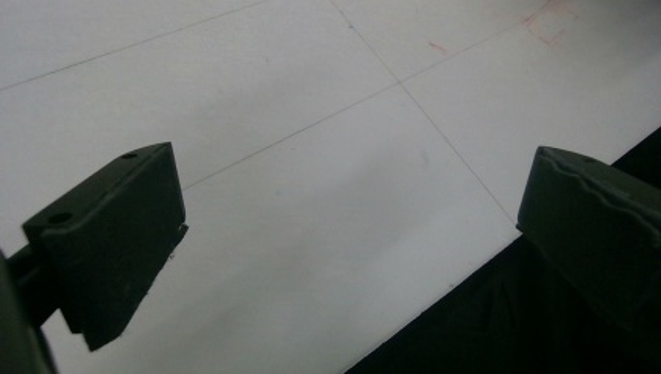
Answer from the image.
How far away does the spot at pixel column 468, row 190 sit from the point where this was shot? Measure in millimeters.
181 millimetres
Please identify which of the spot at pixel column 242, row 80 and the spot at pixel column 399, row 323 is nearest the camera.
the spot at pixel column 399, row 323
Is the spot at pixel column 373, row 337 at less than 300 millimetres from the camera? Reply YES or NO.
YES
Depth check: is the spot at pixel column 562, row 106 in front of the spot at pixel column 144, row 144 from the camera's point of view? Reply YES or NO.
NO
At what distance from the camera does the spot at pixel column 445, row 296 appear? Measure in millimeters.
158 millimetres
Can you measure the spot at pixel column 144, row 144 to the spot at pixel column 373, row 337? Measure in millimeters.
142 millimetres
